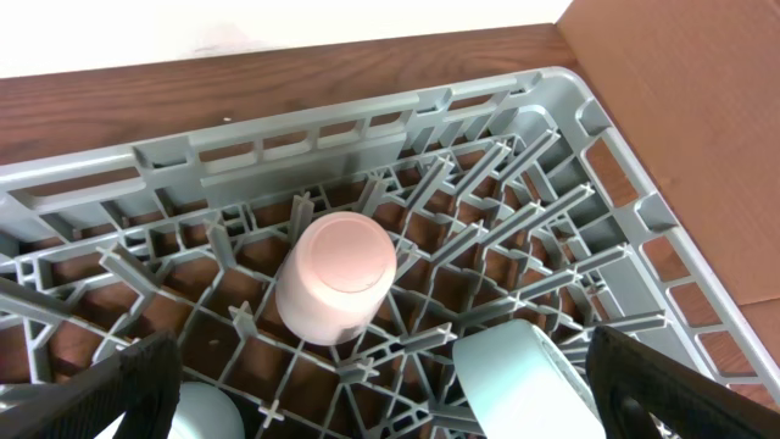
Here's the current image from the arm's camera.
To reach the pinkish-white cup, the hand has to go left.
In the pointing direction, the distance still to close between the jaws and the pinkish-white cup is 0.109 metres.
